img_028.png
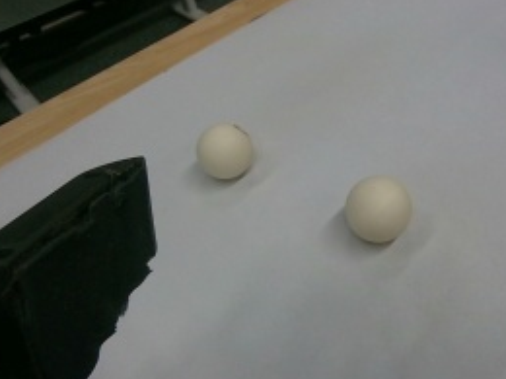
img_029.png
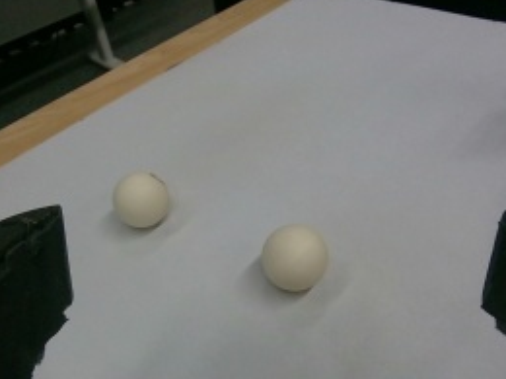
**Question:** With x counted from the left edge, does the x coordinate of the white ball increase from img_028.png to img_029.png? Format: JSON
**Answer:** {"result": "no"}

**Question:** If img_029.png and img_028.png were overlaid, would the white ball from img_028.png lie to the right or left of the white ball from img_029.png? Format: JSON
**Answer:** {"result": "right"}

